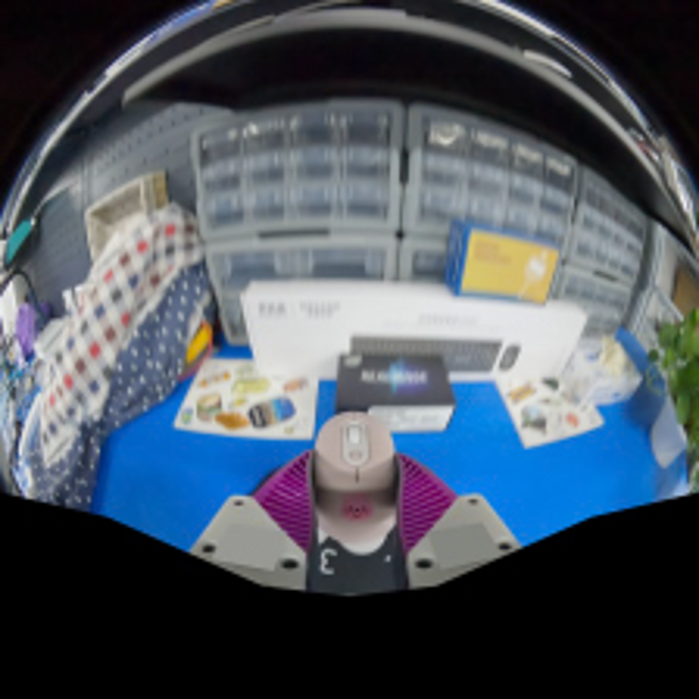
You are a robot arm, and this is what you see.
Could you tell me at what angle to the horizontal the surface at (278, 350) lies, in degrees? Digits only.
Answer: 89
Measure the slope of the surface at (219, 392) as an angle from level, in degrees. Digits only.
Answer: 0
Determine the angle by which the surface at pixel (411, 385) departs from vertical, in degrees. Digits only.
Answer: 87
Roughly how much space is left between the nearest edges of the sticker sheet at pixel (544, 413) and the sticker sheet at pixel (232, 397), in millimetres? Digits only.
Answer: 280
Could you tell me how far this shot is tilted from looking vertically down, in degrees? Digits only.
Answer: 52
